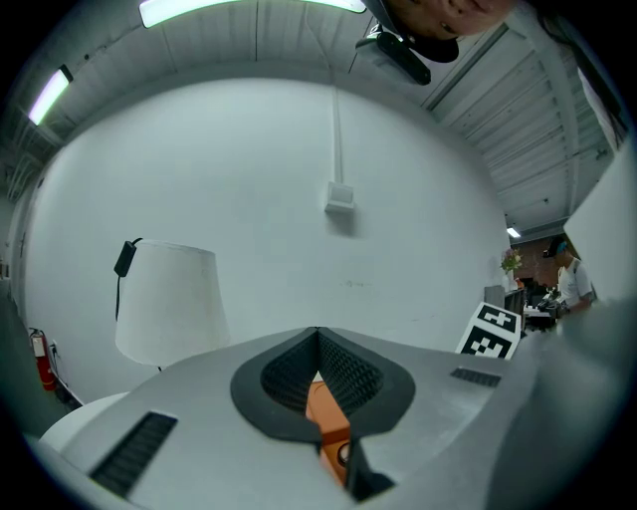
What distance separates the surface at (305, 280) from the camera? Reply in plain English.
Answer: Around 17in.
Say the depth of the surface at (281, 325). Reply in plain English.
Answer: I'd estimate 15in.
Need the farther of the surface at (377, 195) and the surface at (362, 290) from the camera. Reply in plain English.
Answer: The surface at (377, 195) lies farther out.
How far back from the lens is the surface at (286, 258)? Reply in plain English.
Answer: It's about 17in away.
Is the surface at (417, 157) less than 20in from the camera? True or false?
Answer: False
What's the depth of the surface at (390, 159) in this frame? Reply in plain English.
Answer: Roughly 23in from the viewpoint.
